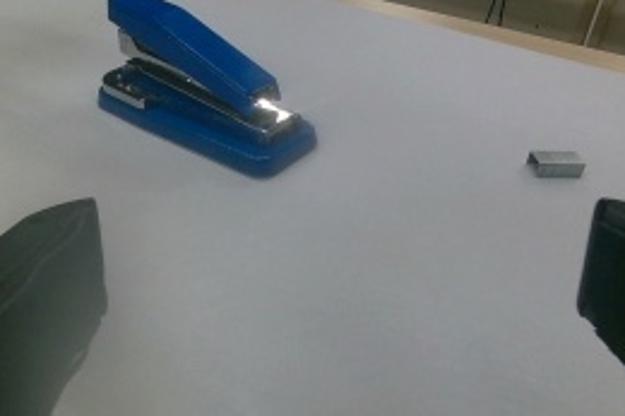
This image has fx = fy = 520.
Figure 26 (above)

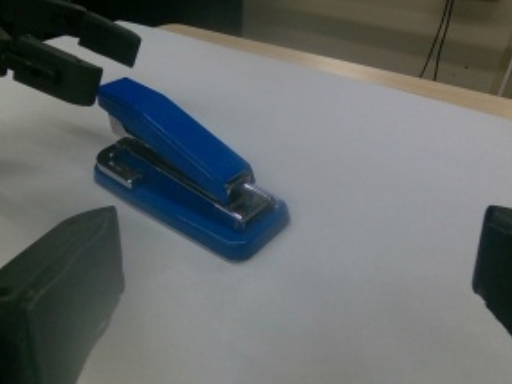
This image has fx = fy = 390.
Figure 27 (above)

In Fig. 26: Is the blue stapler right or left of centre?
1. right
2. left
2.
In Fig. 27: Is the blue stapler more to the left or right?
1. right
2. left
2.
